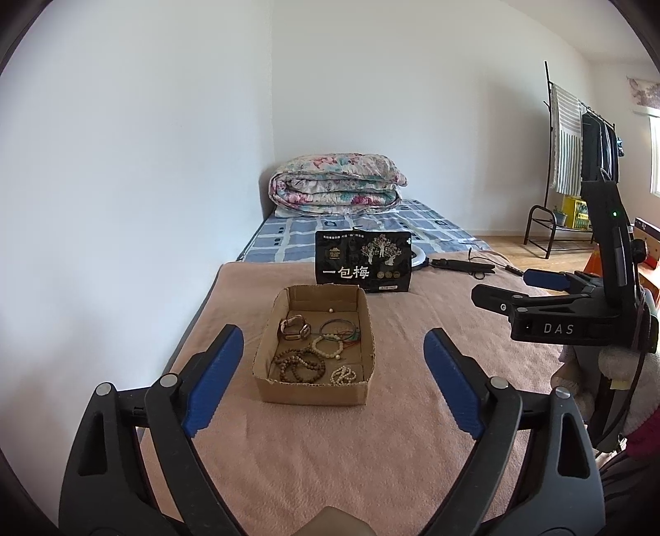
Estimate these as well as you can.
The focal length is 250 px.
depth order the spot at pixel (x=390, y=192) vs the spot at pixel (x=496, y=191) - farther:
spot at pixel (x=496, y=191)
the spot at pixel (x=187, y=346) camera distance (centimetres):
43
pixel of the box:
(x=316, y=388)
